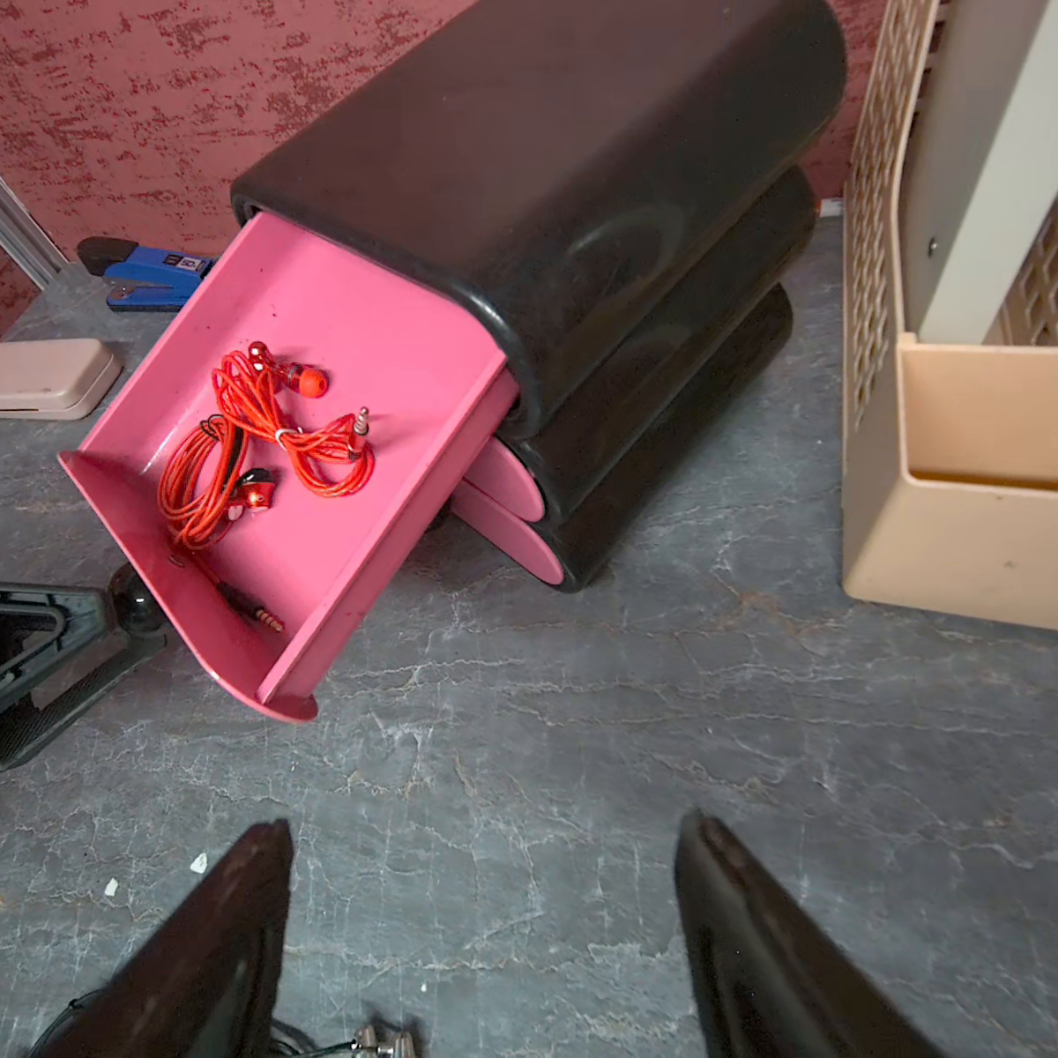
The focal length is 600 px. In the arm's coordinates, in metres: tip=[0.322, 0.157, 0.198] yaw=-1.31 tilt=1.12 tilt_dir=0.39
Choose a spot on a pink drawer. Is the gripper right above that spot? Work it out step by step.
Pink drawer: pixel (406, 354)
Going straight down, the gripper lands at: (595, 941)
Gap right in the picture ≈ -0.044 m
Gap up in the picture ≈ 0.184 m
Picture right, in the arm's axes = (cos(yaw), sin(yaw)) = (cos(-1.31), sin(-1.31)) = (0.258, -0.966)
Picture up, in the arm's axes = (-sin(yaw), cos(yaw)) = (0.966, 0.258)
Move = gap right × picture right + gap up × picture up = -0.044 × (0.258, -0.966) + 0.184 × (0.966, 0.258) = (0.166, 0.090) m
Goal = tip + move = (0.322, 0.157) + (0.166, 0.090) = (0.488, 0.247) m
Distance to move = √(0.166² + 0.090²) = 0.189 m
Lined up (within 0.02 m)? 0.189 ≥ 0.02, so no
